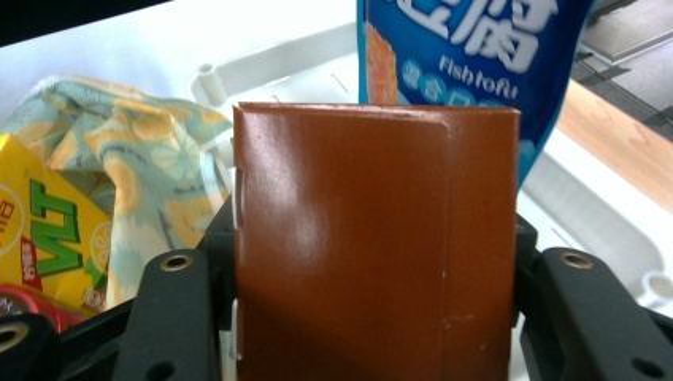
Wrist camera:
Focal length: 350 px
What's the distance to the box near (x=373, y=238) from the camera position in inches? Somewhere near 2.7 inches.
